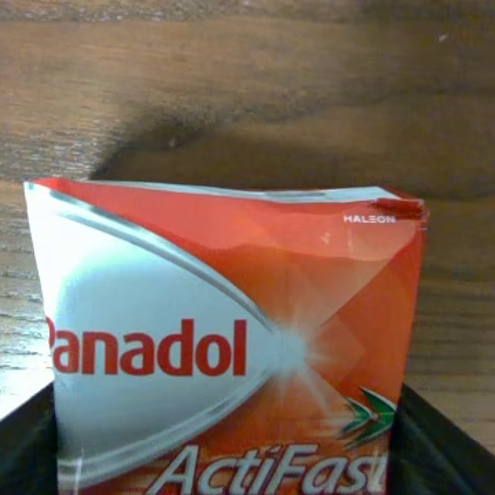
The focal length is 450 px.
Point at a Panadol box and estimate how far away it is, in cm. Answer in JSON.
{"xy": [226, 316], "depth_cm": 7.1}
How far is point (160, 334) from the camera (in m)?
0.070
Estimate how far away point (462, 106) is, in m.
0.107
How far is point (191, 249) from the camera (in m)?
0.070
